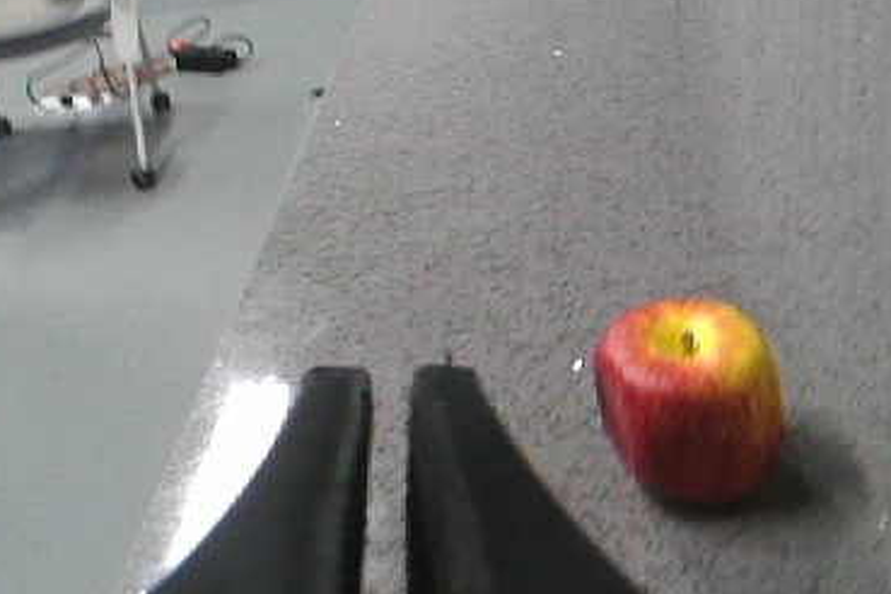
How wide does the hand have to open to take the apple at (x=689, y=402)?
Something like 7cm.
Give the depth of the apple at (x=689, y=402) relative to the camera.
Its depth is about 43cm.
